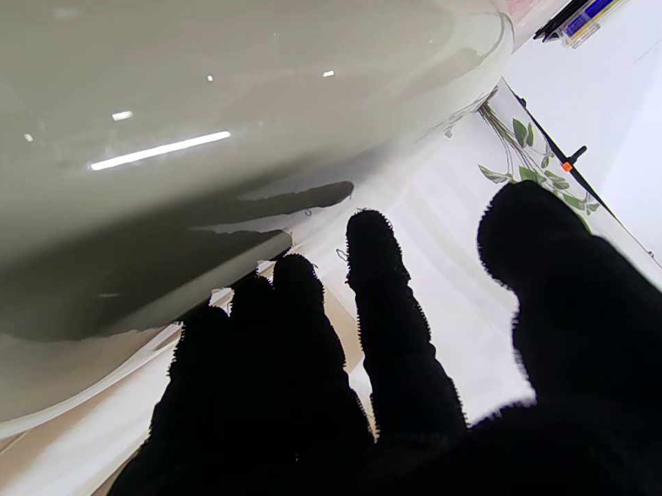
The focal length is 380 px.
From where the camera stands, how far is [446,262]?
2.319 feet

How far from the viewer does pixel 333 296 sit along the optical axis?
0.547m

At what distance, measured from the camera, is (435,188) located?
820mm

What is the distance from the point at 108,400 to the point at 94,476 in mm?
64

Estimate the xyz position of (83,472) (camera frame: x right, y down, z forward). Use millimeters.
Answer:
(-221, 201, 324)

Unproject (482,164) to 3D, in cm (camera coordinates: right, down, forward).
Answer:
(38.3, -21.1, 97.4)

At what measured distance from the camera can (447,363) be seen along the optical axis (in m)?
0.584

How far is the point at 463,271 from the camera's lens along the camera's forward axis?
0.711 metres

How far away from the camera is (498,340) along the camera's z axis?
65.4 cm

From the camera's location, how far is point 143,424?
14.19 inches

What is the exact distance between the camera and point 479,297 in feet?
2.275

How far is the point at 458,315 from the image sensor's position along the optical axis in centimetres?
64.8

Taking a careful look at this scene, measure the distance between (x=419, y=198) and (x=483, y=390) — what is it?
1.234 feet

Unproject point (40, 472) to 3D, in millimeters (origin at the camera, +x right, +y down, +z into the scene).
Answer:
(-251, 194, 311)
